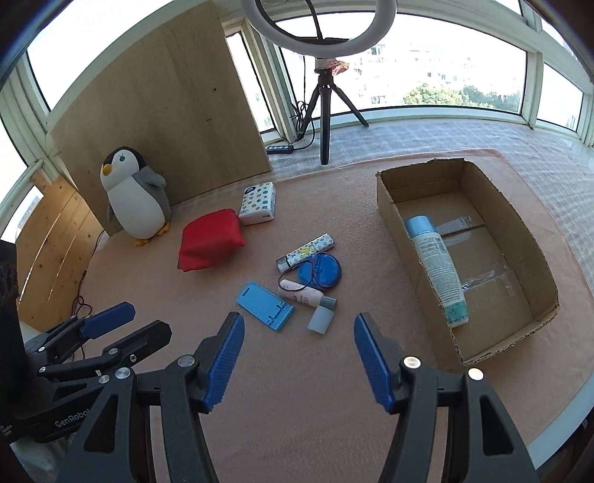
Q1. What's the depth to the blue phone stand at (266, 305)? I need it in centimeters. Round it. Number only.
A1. 28

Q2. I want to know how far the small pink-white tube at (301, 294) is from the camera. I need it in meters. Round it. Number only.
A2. 0.27

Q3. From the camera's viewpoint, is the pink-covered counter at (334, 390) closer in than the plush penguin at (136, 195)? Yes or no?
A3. yes

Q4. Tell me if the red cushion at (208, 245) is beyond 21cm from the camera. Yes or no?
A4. yes

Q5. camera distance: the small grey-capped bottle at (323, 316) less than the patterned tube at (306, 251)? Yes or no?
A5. yes

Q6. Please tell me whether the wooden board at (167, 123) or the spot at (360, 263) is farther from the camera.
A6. wooden board at (167, 123)

